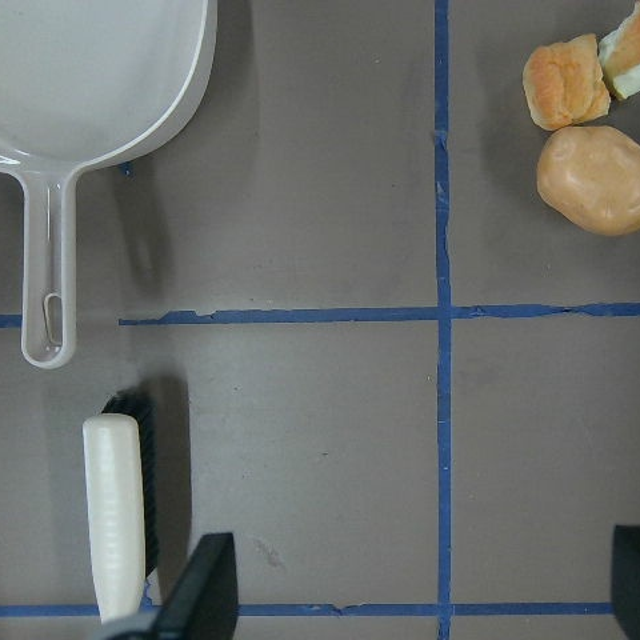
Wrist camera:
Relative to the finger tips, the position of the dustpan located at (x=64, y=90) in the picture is higher.
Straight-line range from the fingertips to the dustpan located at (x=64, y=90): 44.7 centimetres.
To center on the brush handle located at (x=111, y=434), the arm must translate left.
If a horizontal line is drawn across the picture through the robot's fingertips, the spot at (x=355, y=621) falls below it.
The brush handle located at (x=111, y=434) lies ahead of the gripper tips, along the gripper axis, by 26.6 centimetres.
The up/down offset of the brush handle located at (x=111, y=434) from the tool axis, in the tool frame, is 5.1 centimetres down.
